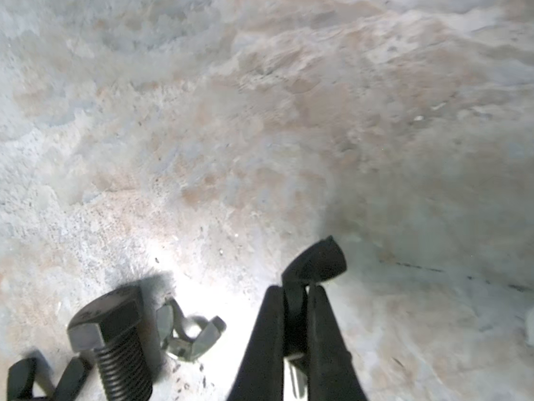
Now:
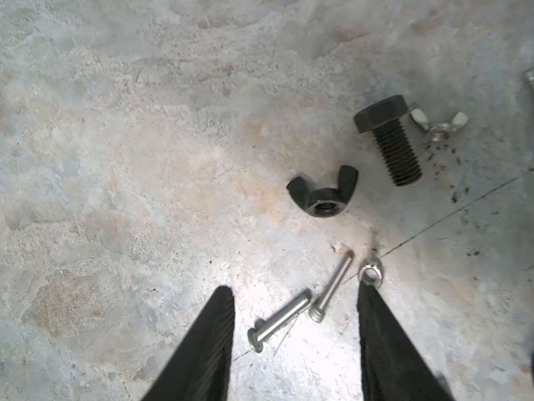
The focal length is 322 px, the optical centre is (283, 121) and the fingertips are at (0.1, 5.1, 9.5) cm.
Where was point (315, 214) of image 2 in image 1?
out of view
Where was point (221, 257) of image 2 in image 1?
out of view
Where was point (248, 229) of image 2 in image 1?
out of view
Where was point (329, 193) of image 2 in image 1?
out of view
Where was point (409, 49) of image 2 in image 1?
[176, 222]
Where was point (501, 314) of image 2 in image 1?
out of view
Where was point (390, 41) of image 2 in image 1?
[157, 205]
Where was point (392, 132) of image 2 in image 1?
[123, 345]
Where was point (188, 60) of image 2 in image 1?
out of view
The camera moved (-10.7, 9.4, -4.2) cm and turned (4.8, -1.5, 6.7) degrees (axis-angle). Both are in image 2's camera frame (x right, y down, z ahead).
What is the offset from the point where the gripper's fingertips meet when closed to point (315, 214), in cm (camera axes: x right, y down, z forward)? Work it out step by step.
Match in image 1: out of view, so can't triangulate
Estimated depth ≈ 17.0 cm
Right of the camera ≈ 1.7 cm
Down from the camera ≈ 4.6 cm
Offset = (right, down, depth) - fingertips = (1.7, 4.6, 17.0) - (0.1, 5.1, 9.5) = (1.6, -0.5, 7.5) cm
If I closed now, would that point be between the fingertips? no
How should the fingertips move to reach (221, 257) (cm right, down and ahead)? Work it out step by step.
Match in image 1: out of view, so can't triangulate
Estimated depth ≈ 18.6 cm
Right of the camera ≈ -3.6 cm
Down from the camera ≈ 7.3 cm
Offset = (right, down, depth) - fingertips = (-3.6, 7.3, 18.6) - (0.1, 5.1, 9.5) = (-3.7, 2.2, 9.1) cm
If I closed now, would that point be between the fingertips? no
